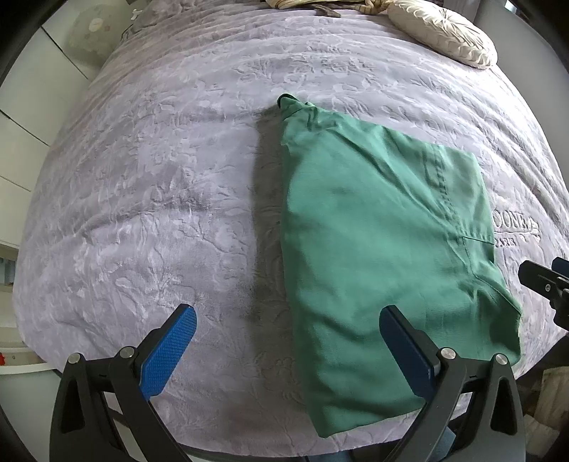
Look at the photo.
- What's the range from the camera to the point at <341, 331>, in centimeters?
- 14.5 centimeters
- Which is farther away in this picture, the point at <113, 254> or the point at <442, 235>?
- The point at <113, 254>
- From this vantage point, how far off is the point at <370, 210>, in centimeters?
- 17.6 centimeters
- Say how far the point at <442, 235> is from the point at <370, 210>. Measure in centimeters.
- 7.7 centimeters
- Looking at this photo, would you say the point at <421, 290> is nearer to the camera than the point at <284, 97>? Answer yes or no.
- Yes
- Camera distance of the point at <256, 115>, in centimeters?
- 26.5 centimeters
- Determine the distance from the point at <256, 115> to the point at <284, 97>. Measure in centimeters.
- 5.2 centimeters
